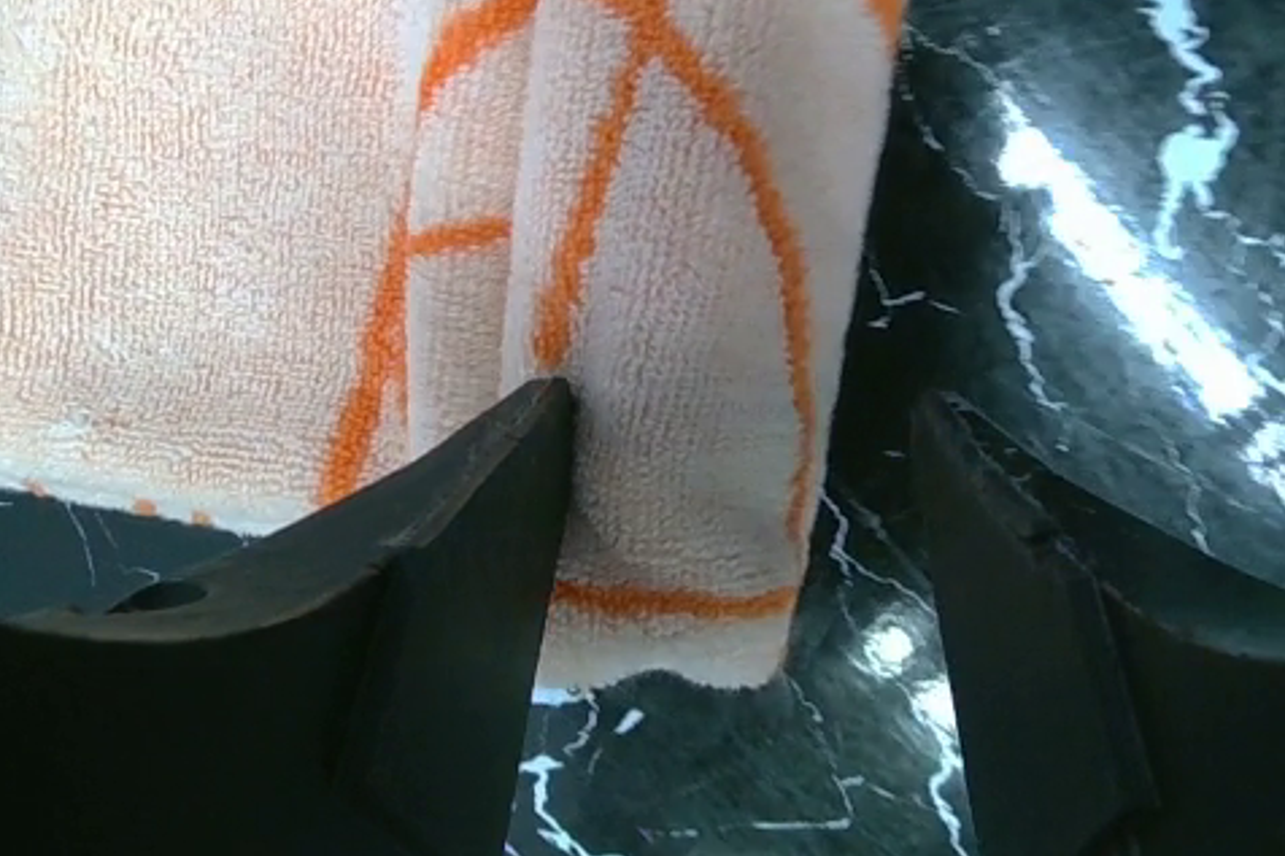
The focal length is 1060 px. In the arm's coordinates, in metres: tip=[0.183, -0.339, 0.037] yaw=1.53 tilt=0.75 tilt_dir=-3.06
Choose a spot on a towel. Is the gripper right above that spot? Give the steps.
Towel: at (392, 41)
Spot straight below the gripper: (740, 424)
Gap right in the image ≈ -0.051 m
Gap up in the image ≈ 0.053 m
Image right, in the arm's axes = (cos(yaw), sin(yaw)) = (cos(1.53), sin(1.53)) = (0.041, 0.999)
Image up, in the arm's axes = (-sin(yaw), cos(yaw)) = (-0.999, 0.041)
Move = gap right * image right + gap up * image up = -0.051 * (0.041, 0.999) + 0.053 * (-0.999, 0.041) = (-0.055, -0.049) m
Target = tip + move = (0.183, -0.339) + (-0.055, -0.049) = (0.128, -0.388) m
Length of the move = sqrt((-0.055)^2 + (-0.049)^2) = 0.074 m
Lined up (within 0.02 m)? 0.074 >= 0.02, so no
